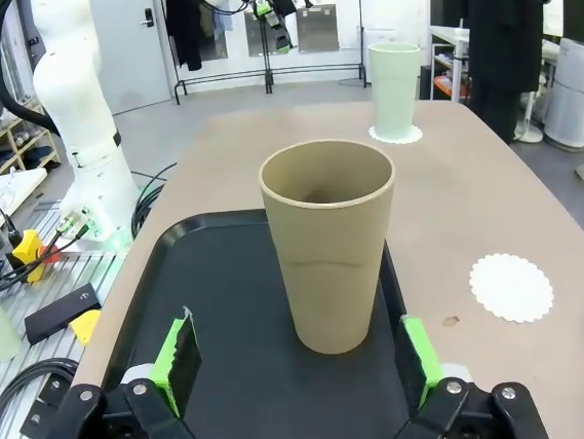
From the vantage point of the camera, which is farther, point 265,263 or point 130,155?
point 130,155

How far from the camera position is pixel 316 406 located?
0.258m

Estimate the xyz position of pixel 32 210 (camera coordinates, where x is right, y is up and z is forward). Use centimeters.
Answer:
(-71.0, 2.7, 84.6)

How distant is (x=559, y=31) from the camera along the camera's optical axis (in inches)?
82.50

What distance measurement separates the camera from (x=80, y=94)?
1.725 ft

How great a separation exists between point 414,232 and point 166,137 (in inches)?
113.86

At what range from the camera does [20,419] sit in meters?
0.374

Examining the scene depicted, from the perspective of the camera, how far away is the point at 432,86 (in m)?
2.971

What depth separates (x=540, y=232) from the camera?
391 millimetres

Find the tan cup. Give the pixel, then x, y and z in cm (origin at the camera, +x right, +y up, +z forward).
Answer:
(327, 245), at (2.1, -1.5, 21.5)

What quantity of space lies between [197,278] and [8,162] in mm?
2916

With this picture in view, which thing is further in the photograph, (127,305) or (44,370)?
(44,370)

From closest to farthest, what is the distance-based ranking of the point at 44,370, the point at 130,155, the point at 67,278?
the point at 44,370
the point at 67,278
the point at 130,155

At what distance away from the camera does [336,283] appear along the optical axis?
238 mm

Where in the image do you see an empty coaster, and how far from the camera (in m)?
(512,287), 0.331 m

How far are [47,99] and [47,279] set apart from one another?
0.355m

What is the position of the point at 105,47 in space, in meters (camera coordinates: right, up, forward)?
(-2.043, 1.877, 3.421)

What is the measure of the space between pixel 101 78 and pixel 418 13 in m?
3.571

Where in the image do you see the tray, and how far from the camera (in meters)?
[238,305], 0.348 meters

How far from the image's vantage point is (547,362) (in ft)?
0.838
